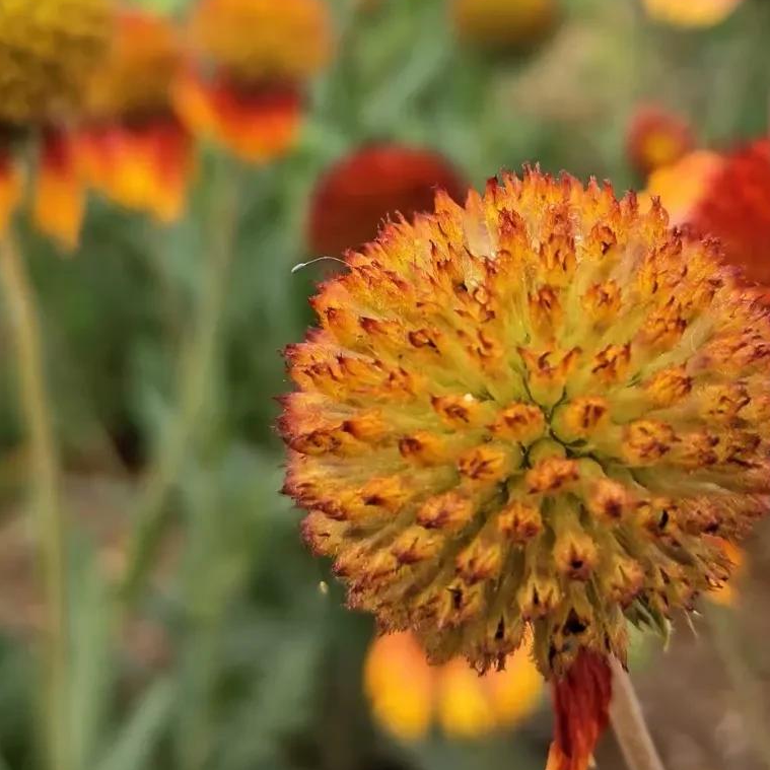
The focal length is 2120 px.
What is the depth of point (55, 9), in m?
0.194
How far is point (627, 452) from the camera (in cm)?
12.7
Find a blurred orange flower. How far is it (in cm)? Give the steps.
Position in the image: (137, 119)
Endpoints: (136, 8), (139, 210)
Apparent size = √((139 − 136)² + (210 − 8)²) = 202 px
True size ≈ 2.4 cm
Distance = focal length × true size / apparent size = 2120 × 2.4 / 202 = 25.2 cm
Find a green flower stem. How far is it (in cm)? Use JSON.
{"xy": [48, 530], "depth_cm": 18.7}
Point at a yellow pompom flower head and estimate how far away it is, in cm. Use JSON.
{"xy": [536, 430], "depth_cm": 12.8}
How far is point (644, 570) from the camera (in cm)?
12.6
